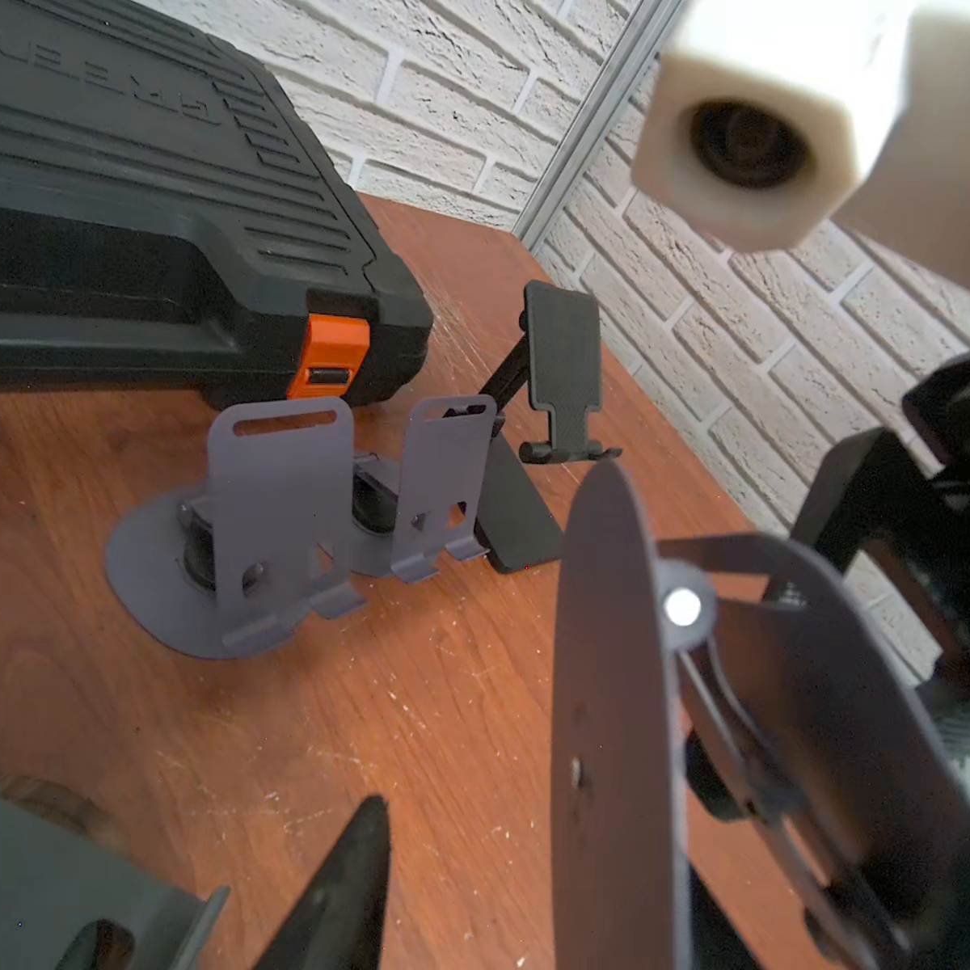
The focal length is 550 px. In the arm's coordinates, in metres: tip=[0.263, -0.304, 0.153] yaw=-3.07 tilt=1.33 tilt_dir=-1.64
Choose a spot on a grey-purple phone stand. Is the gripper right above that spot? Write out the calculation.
Grey-purple phone stand: at (268, 507)
Where the gripper would land: (283, 959)
Error right in the image ≈ -0.056 m
Error up in the image ≈ 0.108 m
Image right, in the arm's axes = (cos(yaw), sin(yaw)) = (cos(-3.07), sin(-3.07)) = (-0.997, -0.072)
Image up, in the arm's axes = (-sin(yaw), cos(yaw)) = (0.072, -0.997)
Move = error right × image right + error up × image up = -0.056 × (-0.997, -0.072) + 0.108 × (0.072, -0.997) = (0.064, -0.104) m
New position = tip + move = (0.263, -0.304) + (0.064, -0.104) = (0.327, -0.408) m
Length of the move = √(0.064² + (-0.104)²) = 0.122 m
Lined up (within 0.02 m)? 0.122 ≥ 0.02, so no
